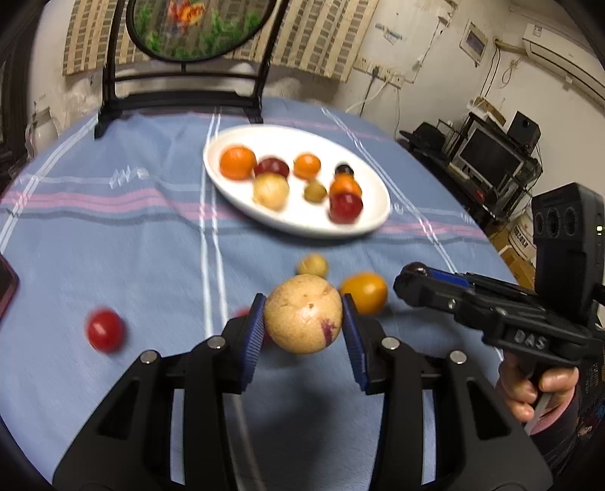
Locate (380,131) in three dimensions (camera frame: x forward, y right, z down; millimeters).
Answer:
(635, 240, -335)

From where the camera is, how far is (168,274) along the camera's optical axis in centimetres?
16.9

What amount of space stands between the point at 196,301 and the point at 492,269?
461 millimetres

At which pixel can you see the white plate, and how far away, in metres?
(373, 223), 0.244 metres

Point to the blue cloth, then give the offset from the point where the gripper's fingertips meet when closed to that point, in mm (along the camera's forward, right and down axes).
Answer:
(151, 246), offset (49, -137, -29)

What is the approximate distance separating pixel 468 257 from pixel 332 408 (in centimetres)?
32.4

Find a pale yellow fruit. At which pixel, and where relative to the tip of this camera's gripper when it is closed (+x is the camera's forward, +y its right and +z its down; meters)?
[303,314], offset (-0.033, 0.001, -0.002)

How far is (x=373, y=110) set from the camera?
1146 mm

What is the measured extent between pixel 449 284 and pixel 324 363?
106 millimetres

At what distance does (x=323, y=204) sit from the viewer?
0.953 feet

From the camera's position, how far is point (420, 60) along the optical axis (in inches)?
36.48

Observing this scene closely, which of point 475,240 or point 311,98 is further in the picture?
point 311,98

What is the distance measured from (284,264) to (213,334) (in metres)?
0.093

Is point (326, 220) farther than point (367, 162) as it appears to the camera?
No

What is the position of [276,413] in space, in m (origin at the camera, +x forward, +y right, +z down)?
(0.122, -0.017, 0.116)

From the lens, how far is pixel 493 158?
101.9cm

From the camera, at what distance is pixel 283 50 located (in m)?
0.764

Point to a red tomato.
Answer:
(105, 329)

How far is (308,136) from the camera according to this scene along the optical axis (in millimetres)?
383

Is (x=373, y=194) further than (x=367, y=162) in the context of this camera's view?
No

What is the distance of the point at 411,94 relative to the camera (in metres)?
1.100
